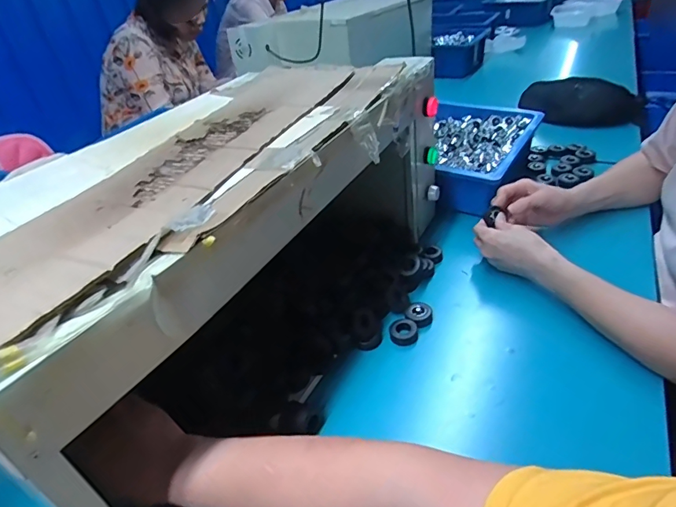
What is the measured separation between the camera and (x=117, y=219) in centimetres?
39.1

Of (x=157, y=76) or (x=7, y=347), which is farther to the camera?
(x=157, y=76)

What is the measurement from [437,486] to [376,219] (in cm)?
45.5

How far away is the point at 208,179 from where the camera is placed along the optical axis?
438mm

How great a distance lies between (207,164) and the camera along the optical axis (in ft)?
1.532

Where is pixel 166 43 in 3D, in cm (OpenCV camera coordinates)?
(-70.5, -86.5, 185.8)

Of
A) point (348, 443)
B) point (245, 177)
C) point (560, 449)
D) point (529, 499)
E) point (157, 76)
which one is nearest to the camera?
point (529, 499)

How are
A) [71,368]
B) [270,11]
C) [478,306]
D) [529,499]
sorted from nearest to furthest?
[529,499]
[71,368]
[478,306]
[270,11]

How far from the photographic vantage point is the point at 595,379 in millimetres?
546

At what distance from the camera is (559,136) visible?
125.4 cm

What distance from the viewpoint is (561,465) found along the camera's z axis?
50.0cm

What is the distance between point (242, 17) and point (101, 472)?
2.418 meters

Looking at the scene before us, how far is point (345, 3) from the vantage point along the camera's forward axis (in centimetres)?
119.0

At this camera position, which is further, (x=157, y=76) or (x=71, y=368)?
(x=157, y=76)

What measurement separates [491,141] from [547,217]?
291mm

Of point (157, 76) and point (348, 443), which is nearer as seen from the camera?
point (348, 443)

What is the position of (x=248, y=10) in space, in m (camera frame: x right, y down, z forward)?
(-0.453, -1.230, 2.291)

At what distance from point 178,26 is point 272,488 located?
1952 mm

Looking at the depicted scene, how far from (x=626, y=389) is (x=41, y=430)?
581 millimetres

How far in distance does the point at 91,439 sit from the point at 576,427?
509 mm

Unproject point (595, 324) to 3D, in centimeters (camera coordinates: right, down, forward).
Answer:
(32.6, 9.0, 57.1)

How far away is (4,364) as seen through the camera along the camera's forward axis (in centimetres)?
25.4

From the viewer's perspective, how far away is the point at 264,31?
1.295 metres
